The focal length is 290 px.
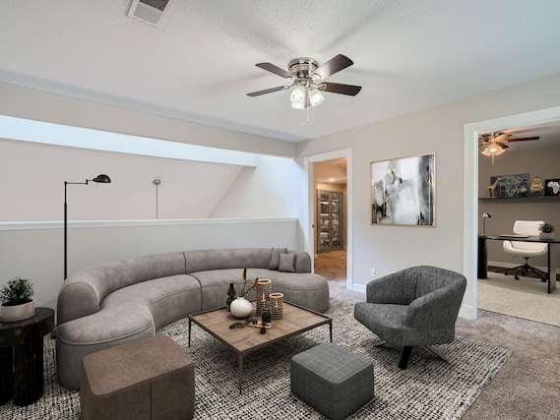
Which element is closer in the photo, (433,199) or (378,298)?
(378,298)

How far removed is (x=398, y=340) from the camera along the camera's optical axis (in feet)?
7.55

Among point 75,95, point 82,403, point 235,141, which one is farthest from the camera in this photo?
point 235,141

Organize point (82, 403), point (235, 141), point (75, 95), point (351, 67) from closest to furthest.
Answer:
point (82, 403) < point (351, 67) < point (75, 95) < point (235, 141)

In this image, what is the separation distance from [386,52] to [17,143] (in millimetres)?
4923

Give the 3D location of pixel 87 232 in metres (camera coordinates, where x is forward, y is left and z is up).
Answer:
(3.63, 2.41, -0.28)

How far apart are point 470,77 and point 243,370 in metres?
3.56

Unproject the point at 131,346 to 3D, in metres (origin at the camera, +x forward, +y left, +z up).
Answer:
(2.03, 1.04, -0.96)

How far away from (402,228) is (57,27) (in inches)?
169

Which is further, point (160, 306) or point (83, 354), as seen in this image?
point (160, 306)

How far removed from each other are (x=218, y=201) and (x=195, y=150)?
2008mm

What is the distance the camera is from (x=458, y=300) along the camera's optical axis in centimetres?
235

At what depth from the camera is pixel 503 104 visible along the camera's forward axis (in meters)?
3.22

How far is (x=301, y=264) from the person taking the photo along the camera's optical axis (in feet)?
13.5

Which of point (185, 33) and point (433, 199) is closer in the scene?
point (185, 33)

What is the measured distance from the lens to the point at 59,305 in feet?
8.05

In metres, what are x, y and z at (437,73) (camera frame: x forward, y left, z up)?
(2.84, -1.57, 1.36)

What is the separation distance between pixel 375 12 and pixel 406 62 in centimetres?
84

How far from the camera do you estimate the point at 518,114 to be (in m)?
3.12

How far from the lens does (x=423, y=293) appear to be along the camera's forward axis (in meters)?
2.71

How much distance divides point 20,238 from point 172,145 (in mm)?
2830

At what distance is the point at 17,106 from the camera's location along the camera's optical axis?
3124mm

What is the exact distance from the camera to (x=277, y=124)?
180 inches
